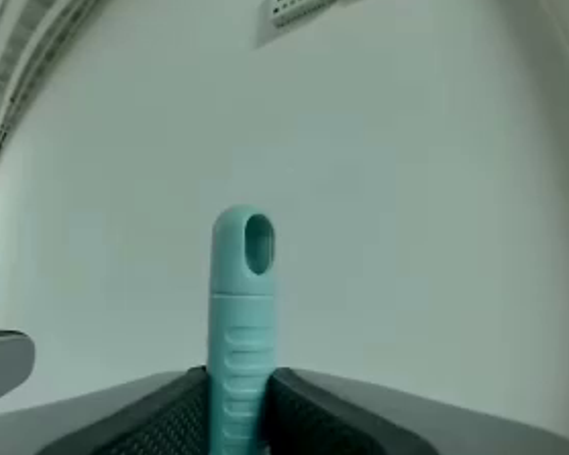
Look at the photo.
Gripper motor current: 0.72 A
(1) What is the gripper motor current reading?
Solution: The gripper motor current reads 0.72 A.
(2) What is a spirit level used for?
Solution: A spirit level is used to check whether a surface is perfectly horizontal or vertical.
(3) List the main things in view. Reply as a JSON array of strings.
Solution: ["handle", "gripper fingers", "pale wall or panel", "partly visible slotted white object", "grey rounded object"]
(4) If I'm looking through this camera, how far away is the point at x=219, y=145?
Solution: 34.8 centimeters.
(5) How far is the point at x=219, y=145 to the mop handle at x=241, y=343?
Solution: 29.1 centimeters.
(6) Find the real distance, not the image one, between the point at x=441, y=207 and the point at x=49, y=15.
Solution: 162.6 centimeters.
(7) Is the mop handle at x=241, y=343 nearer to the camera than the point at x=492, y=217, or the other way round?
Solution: The mop handle at x=241, y=343.
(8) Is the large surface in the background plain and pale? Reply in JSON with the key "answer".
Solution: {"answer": "yes"}
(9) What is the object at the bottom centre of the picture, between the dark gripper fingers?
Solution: It is a ridged plastic handle with an oval hole near its top.
